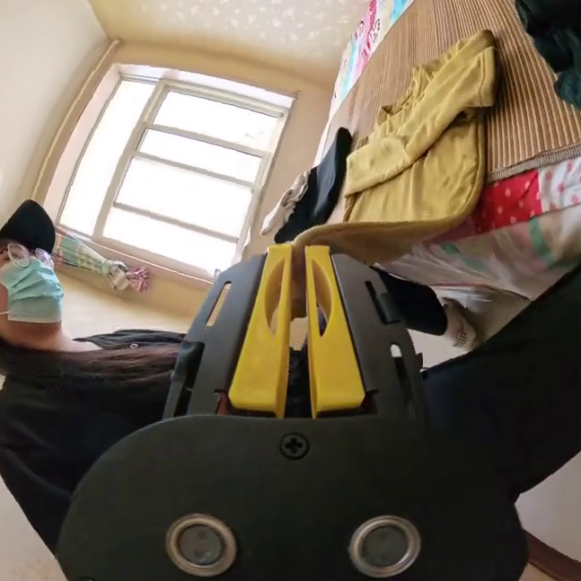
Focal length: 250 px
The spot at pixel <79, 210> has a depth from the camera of 7.1 feet.
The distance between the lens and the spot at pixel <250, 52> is 5.5 feet.
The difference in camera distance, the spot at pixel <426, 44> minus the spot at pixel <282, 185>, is -5.7 feet.
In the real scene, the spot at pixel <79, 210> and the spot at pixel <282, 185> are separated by 7.7 feet, point to point.
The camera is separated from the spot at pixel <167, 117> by 6.8 feet.
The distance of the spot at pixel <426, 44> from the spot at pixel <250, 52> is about 7.2 feet.
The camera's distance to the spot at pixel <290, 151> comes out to 6.7 feet.
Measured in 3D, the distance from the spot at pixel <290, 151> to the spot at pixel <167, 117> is 4.8 feet.
